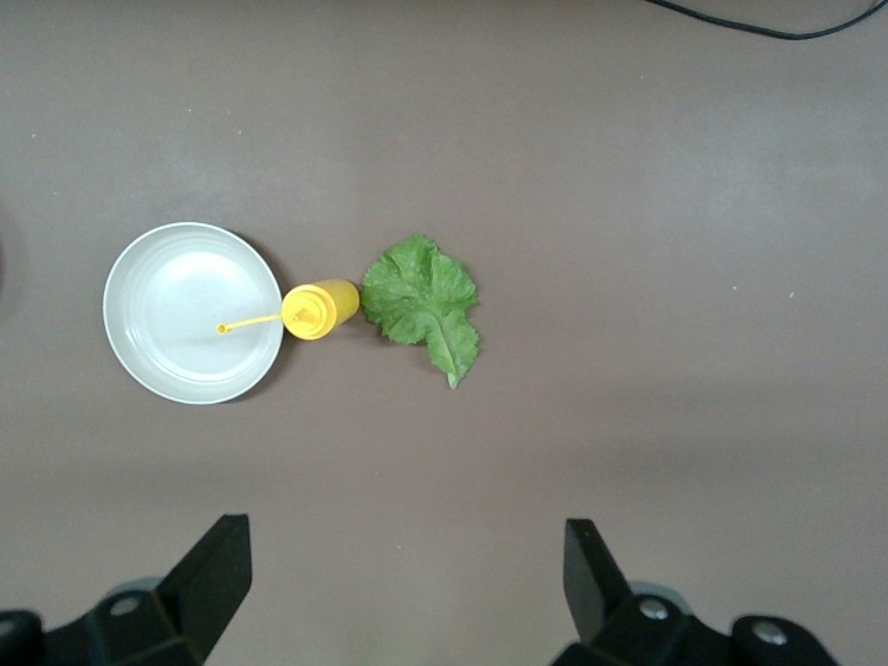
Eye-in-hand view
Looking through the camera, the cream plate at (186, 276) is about 59 centimeters away.
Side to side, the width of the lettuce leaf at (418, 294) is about 14 centimeters.
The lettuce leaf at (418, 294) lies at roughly 59 centimeters from the camera.
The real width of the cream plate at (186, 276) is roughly 18 centimeters.
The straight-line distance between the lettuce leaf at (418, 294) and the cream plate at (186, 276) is 26 centimeters.
